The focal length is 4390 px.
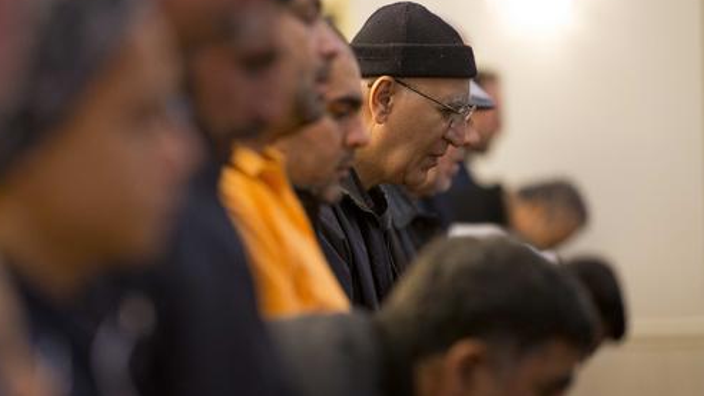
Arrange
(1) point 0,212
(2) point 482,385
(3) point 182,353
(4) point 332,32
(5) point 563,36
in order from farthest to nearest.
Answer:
1. (5) point 563,36
2. (4) point 332,32
3. (2) point 482,385
4. (3) point 182,353
5. (1) point 0,212

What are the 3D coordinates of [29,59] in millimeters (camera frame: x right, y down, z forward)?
(-302, -130, 4100)

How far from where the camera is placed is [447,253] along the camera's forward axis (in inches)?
254

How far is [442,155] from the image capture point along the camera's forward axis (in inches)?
399

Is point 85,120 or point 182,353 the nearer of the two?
point 85,120

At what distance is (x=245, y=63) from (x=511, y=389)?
1.21 metres

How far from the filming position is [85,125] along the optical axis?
410 centimetres

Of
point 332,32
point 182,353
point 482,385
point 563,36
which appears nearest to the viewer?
point 182,353

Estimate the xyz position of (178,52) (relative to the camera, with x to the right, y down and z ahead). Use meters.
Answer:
(-0.20, -0.17, 5.17)

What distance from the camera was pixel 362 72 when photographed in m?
10.2

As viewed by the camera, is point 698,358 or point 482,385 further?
point 698,358

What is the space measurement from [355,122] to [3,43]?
4050 millimetres

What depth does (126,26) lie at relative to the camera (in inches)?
165

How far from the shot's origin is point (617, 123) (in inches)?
838

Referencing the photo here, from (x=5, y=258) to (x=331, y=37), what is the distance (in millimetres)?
3591

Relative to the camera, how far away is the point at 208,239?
5.18 meters

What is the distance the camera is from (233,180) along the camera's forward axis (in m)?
6.57

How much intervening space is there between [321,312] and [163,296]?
61.8 inches

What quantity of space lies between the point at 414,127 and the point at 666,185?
11479mm

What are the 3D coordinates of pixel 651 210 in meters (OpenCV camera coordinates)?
(1.45, 0.06, 21.27)

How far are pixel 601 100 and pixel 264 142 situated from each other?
14641 millimetres

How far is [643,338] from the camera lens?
2142 centimetres
